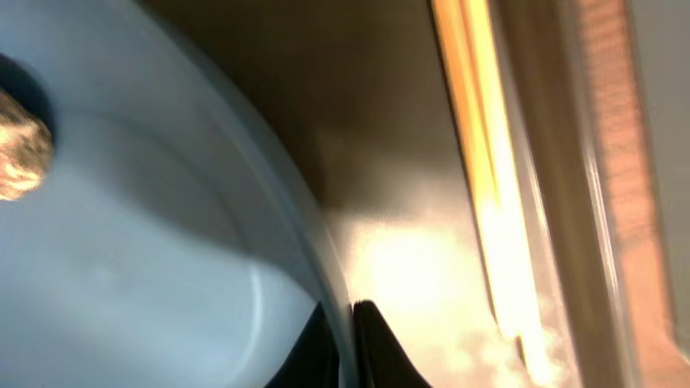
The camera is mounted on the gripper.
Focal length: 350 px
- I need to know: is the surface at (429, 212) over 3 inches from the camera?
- Yes.
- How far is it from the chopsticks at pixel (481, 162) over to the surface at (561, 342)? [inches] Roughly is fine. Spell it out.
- Three inches.
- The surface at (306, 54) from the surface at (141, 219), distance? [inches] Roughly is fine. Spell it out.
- Three inches.
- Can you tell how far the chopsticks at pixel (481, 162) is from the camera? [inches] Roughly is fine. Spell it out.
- Five inches.
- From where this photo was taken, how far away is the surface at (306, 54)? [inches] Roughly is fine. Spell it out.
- Four inches.
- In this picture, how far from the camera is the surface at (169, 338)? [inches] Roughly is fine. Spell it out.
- Five inches.
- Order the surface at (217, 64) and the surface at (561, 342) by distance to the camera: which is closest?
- The surface at (217, 64).
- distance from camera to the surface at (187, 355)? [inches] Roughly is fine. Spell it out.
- Five inches.
